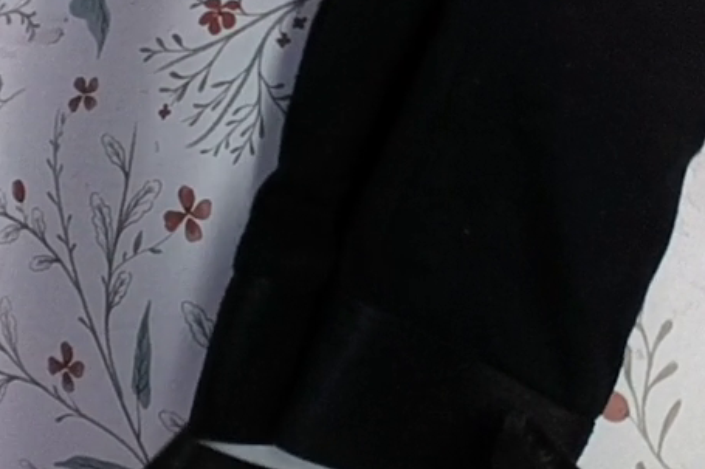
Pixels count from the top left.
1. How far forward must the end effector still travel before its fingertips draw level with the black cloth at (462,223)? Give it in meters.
~0.027m
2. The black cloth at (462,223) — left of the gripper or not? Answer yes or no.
no
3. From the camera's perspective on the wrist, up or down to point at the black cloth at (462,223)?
up
